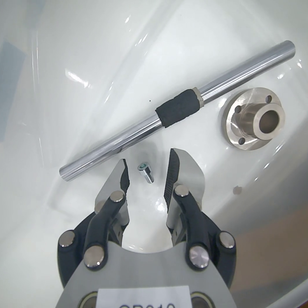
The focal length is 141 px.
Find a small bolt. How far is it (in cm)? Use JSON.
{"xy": [146, 172], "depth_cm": 14.7}
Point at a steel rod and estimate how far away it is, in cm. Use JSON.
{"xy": [175, 112], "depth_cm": 11.9}
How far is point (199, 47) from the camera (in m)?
0.12
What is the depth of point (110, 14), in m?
0.11
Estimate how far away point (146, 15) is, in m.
0.11
